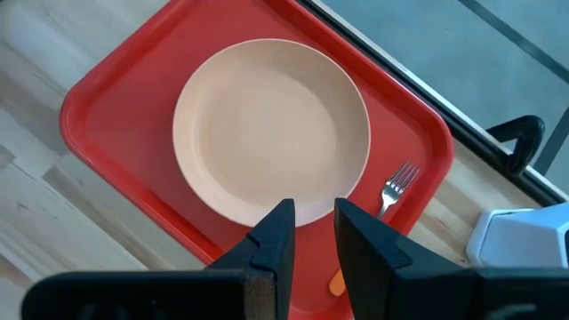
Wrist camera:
How far is the fork located at (396, 186) from my fingertips in cm? Leave out the unit.
33.1

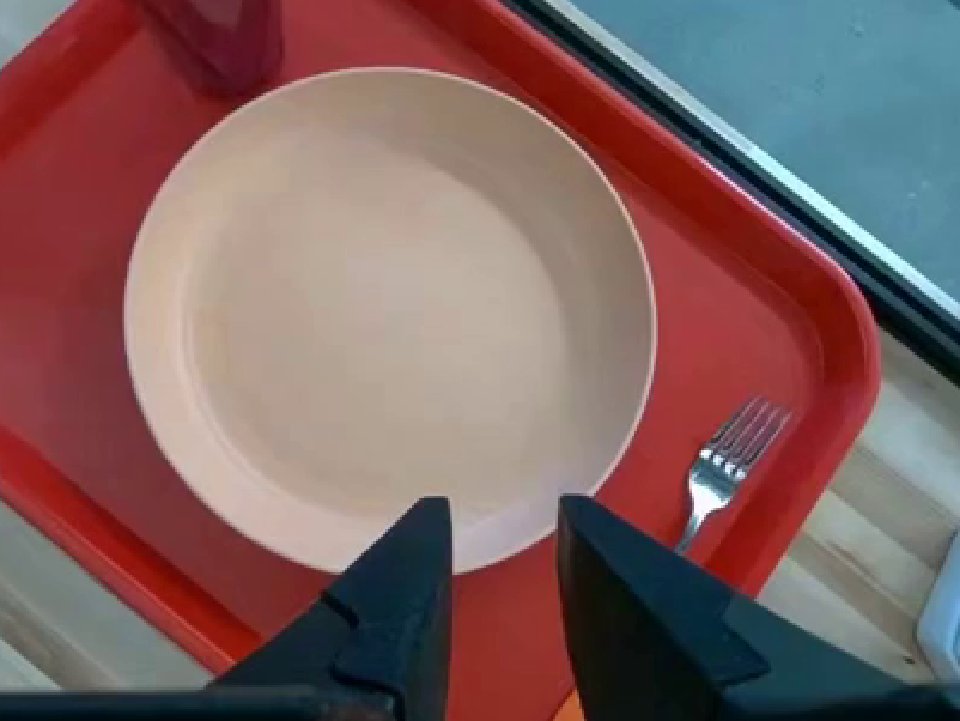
How far is the fork located at (745, 437) from my fingertips in cm? Leave out the unit.
34.0

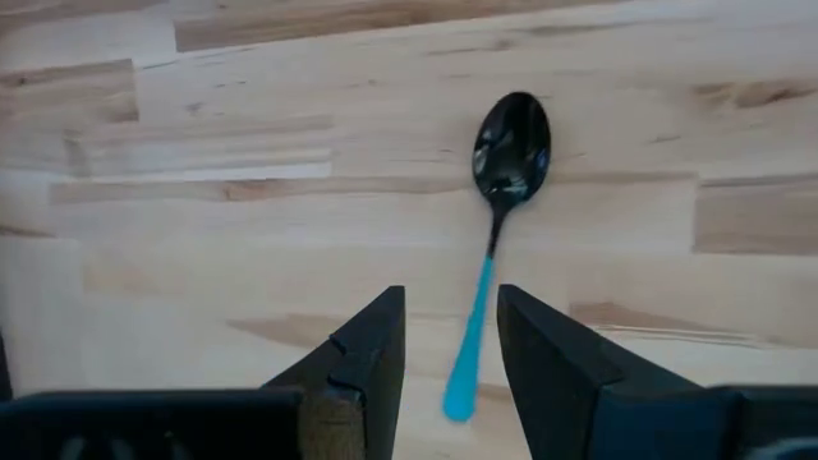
How far is the spoon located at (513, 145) from my fingertips in cm? Leave out the unit.
13.7

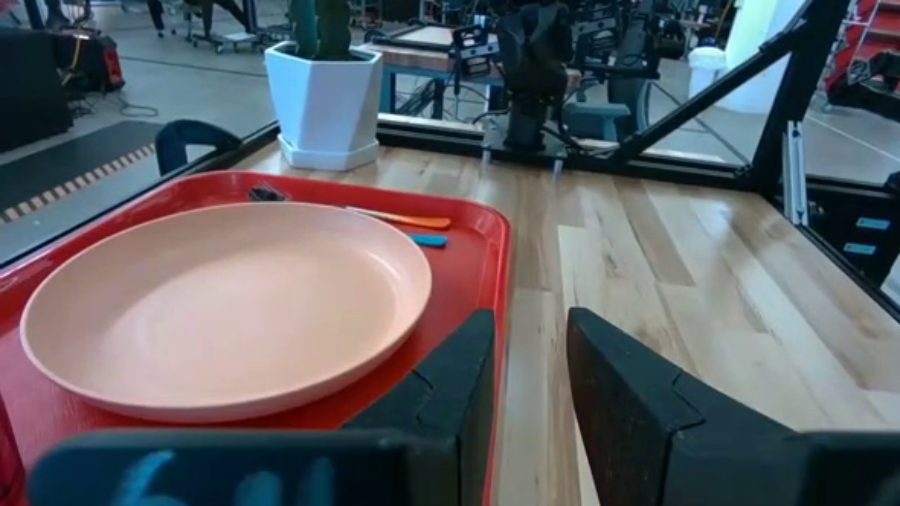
How far is the plate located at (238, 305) from my fingertips in cm? Leave out the unit.
32.5

